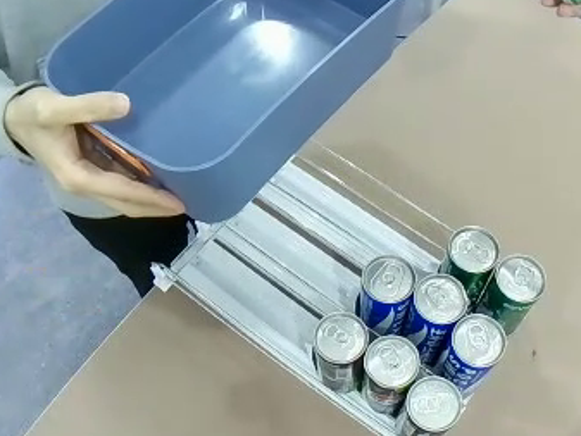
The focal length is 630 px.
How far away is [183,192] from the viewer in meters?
0.468

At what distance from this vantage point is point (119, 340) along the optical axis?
711 mm

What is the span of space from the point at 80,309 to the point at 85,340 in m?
0.097

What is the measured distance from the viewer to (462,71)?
2.895ft

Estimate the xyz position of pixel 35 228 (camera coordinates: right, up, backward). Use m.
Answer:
(-0.803, -0.014, -1.847)

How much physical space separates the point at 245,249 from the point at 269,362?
0.145m

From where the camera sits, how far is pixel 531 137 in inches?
32.22

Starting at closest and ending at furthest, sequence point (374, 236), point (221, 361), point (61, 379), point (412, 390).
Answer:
1. point (412, 390)
2. point (221, 361)
3. point (374, 236)
4. point (61, 379)

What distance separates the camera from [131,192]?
48.2cm

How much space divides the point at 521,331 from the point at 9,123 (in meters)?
0.583

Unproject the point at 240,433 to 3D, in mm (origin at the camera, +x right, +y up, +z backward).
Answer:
(-59, -232, -648)

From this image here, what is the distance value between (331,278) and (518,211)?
0.258 m

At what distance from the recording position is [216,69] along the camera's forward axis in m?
0.588

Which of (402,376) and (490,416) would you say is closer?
(402,376)

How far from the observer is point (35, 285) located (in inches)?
68.84

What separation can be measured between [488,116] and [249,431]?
533 millimetres

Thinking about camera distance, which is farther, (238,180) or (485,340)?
(485,340)

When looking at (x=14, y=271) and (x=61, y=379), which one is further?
(x=14, y=271)

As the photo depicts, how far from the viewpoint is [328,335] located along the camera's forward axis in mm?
570

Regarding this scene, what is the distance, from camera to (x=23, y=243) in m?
1.823

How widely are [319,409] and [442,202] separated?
0.304 metres

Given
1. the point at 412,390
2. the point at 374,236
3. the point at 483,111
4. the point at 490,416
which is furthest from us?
the point at 483,111

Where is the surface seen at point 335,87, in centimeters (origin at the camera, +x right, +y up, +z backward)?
(3.6, 11.1, -51.6)
